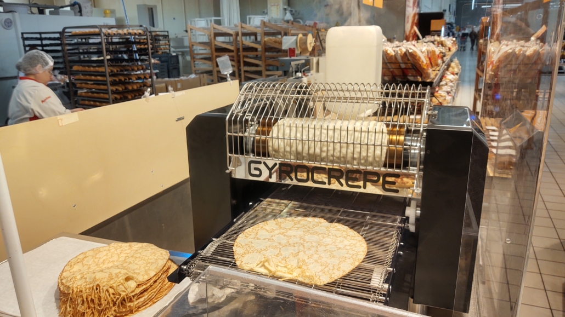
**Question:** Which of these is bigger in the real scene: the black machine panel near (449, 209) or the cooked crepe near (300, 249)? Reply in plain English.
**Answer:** Size-wise, of the black machine panel near (449, 209) and the cooked crepe near (300, 249), the bigger one is the black machine panel.

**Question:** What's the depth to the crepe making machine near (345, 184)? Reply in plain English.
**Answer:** The depth of the crepe making machine near (345, 184) is 1.29 metres.

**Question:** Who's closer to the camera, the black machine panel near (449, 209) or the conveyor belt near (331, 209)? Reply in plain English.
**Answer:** Of the two, the black machine panel near (449, 209) and the conveyor belt near (331, 209), the one nearest the camera is the black machine panel.

